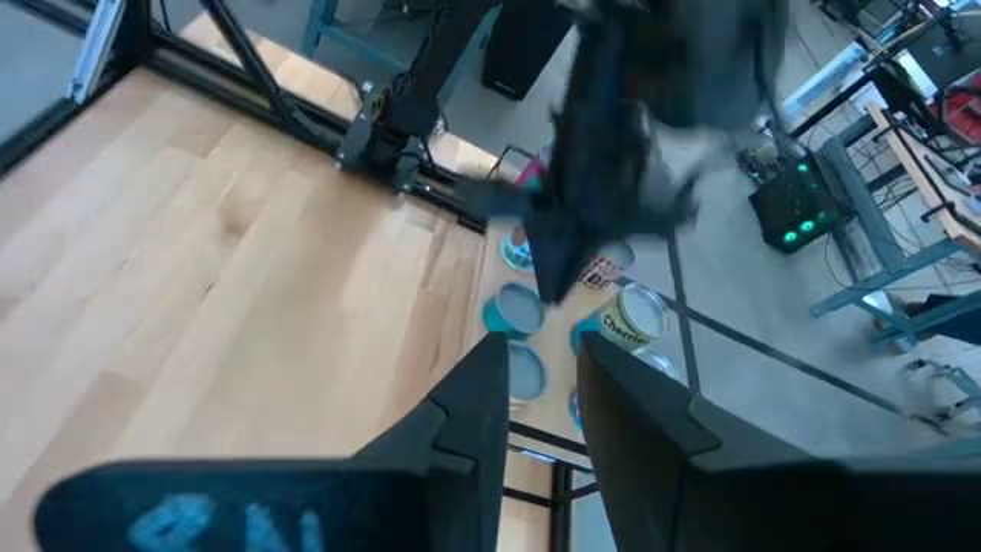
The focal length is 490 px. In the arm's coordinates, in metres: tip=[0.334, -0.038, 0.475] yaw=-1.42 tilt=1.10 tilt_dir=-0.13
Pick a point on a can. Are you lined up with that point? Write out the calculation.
Can: pixel (512, 307)
Going straight down, the gripper lands: below the image
Gap right in the image: about 0.178 m
Gap up in the image: about 0.250 m
Image right, in the arm's axes = (cos(yaw), sin(yaw)) = (cos(-1.42), sin(-1.42)) = (0.150, -0.989)
Image up, in the arm's axes = (-sin(yaw), cos(yaw)) = (0.989, 0.150)
Move = gap right * image right + gap up * image up = 0.178 * (0.150, -0.989) + 0.250 * (0.989, 0.150) = (0.274, -0.139) m
Goal = tip + move = (0.334, -0.038) + (0.274, -0.139) = (0.608, -0.177) m
Length of the move = sqrt(0.274^2 + (-0.139)^2) = 0.307 m
Lined up (within 0.02 m)? 0.307 >= 0.02, so no
